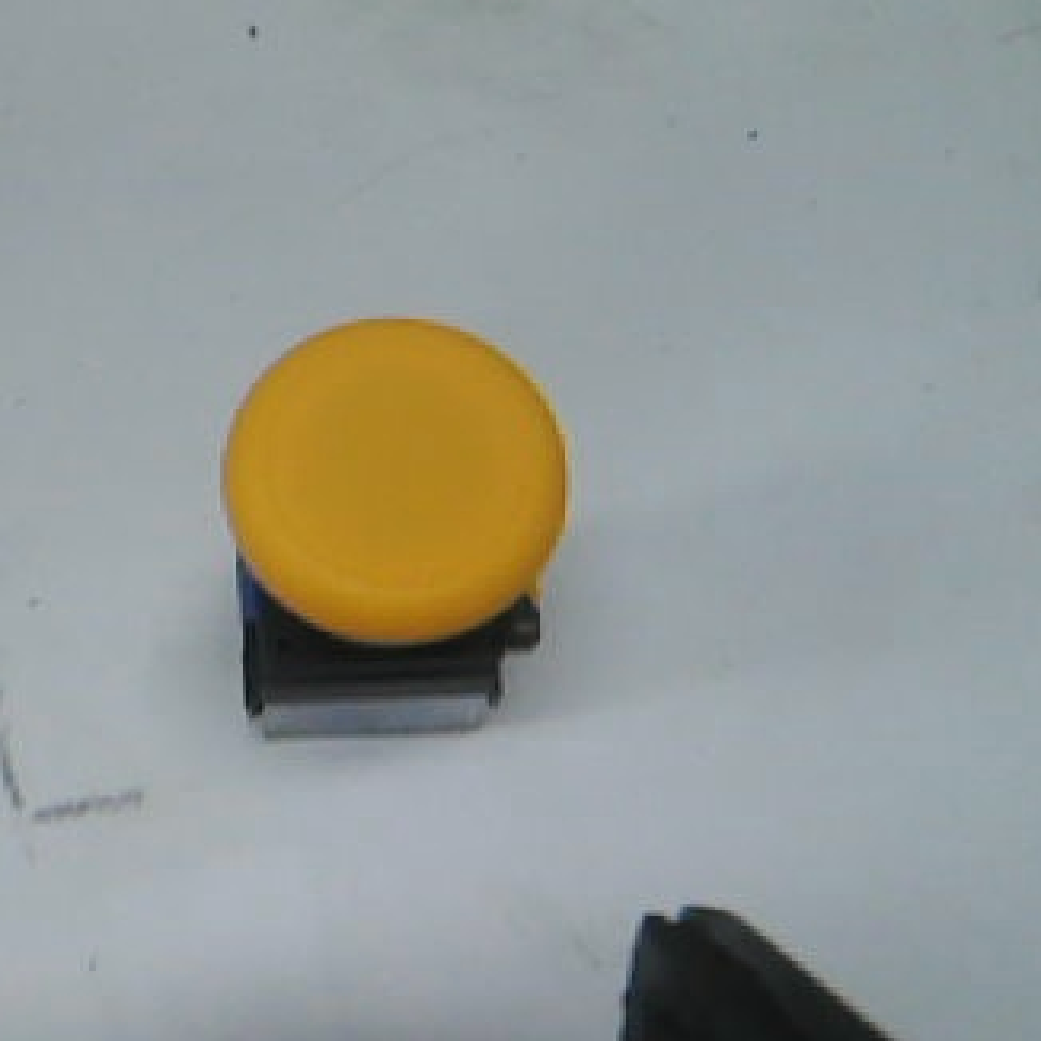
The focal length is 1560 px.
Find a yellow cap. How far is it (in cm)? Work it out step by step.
Pixel: (394, 474)
Opposite edges: (225, 482), (563, 482)
Size in the image = 563 - 225 = 338 px
Real size ≈ 3.7 cm
Distance from the camera = focal length × real size / size in the image = 1560 × 3.7 / 338 = 17.1 cm
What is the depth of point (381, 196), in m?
0.26
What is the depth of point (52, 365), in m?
0.25
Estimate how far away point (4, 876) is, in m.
0.23
